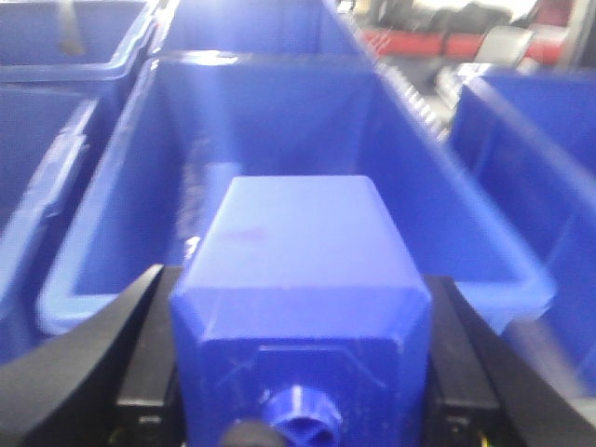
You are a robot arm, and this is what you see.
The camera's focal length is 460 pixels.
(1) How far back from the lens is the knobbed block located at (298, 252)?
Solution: 8.9 cm
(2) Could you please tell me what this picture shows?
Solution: It shows a shiny blue block with a knob on its front held close to the camera, with several blue bins behind it.
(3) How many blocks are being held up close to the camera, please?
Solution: There is one block held close to the camera.
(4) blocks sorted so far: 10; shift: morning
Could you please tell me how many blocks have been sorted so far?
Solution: So far, 10 blocks have been sorted.
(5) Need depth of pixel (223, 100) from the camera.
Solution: 69.2 cm
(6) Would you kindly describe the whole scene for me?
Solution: A glossy blue block with a round knob fills the lower middle of the view, with dark gripper parts on either side of it. Behind it are open blue bins, and something red can be seen in the blurry background at the upper right.
